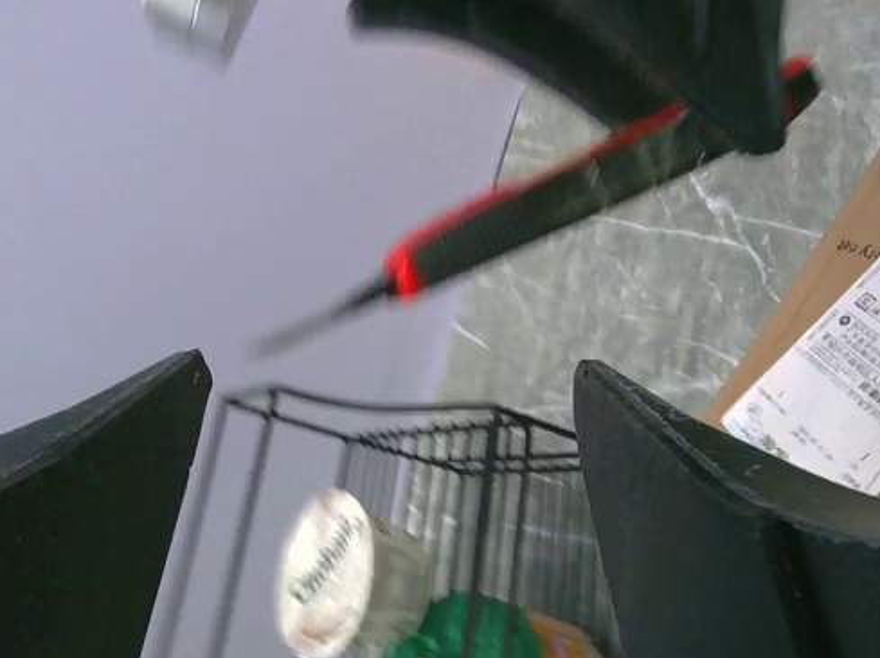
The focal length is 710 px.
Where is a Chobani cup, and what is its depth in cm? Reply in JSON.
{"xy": [351, 574], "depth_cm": 39.9}
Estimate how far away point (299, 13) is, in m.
0.641
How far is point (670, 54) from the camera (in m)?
0.180
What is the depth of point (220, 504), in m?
0.599
